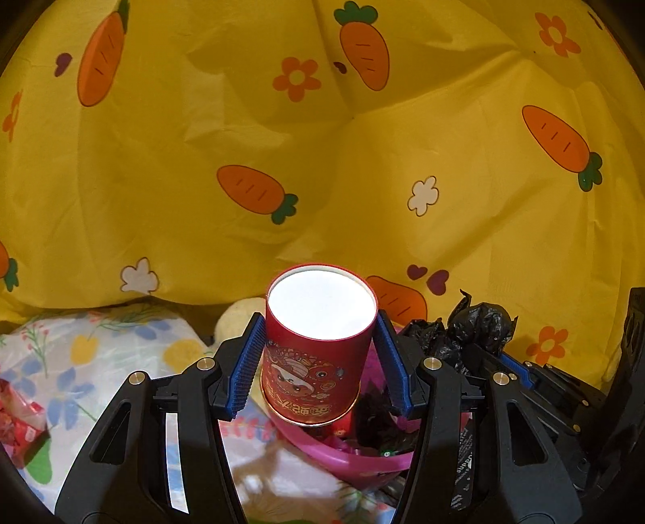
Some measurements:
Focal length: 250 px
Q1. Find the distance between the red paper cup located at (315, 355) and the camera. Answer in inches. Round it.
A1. Roughly 4 inches

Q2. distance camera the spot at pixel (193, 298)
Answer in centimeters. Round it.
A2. Roughly 38 centimeters

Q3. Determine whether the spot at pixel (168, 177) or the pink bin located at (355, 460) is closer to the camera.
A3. The pink bin located at (355, 460)

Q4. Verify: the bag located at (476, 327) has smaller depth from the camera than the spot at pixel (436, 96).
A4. Yes

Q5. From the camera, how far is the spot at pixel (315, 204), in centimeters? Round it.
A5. Roughly 50 centimeters

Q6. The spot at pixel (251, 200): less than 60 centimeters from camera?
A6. Yes

